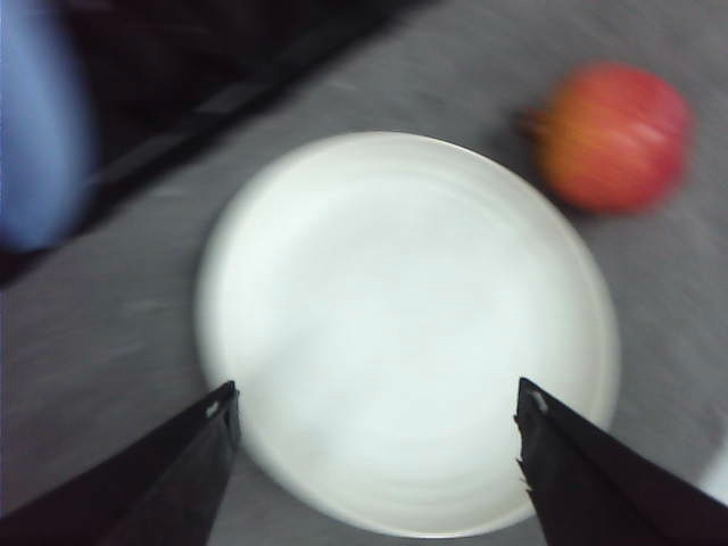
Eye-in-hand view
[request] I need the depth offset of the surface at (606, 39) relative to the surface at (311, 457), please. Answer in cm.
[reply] About 13.4 cm.
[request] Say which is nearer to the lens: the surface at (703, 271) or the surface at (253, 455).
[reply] The surface at (253, 455).
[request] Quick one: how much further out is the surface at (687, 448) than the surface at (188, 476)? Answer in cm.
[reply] About 19.4 cm.
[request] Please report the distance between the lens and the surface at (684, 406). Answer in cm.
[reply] About 29.7 cm.
